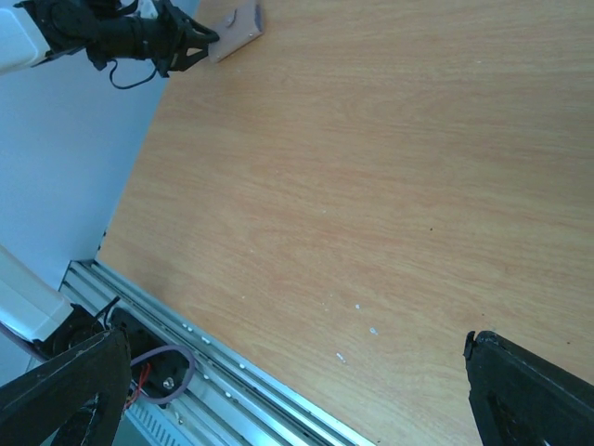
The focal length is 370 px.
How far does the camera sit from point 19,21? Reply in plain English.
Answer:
0.399 metres or so.
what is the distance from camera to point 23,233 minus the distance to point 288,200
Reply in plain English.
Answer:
By about 0.190 metres.
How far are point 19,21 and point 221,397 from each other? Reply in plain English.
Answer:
~0.490 metres
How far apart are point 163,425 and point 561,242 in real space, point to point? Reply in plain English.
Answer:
Close to 0.507 metres.
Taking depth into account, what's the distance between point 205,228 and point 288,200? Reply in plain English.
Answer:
Approximately 0.150 metres.
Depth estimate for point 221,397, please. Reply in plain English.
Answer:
About 0.450 metres from the camera.
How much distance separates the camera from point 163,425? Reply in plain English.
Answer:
Close to 0.485 metres.
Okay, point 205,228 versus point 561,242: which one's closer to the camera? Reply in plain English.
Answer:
Point 561,242 is nearer the lens.
